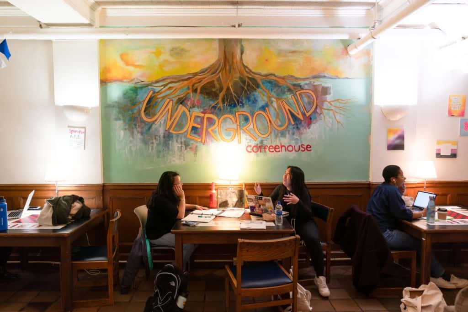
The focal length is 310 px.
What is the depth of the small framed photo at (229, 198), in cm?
396.7
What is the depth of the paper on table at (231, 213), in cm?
355.5
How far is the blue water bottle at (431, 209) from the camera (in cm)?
320.3
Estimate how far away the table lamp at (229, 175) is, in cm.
390.8
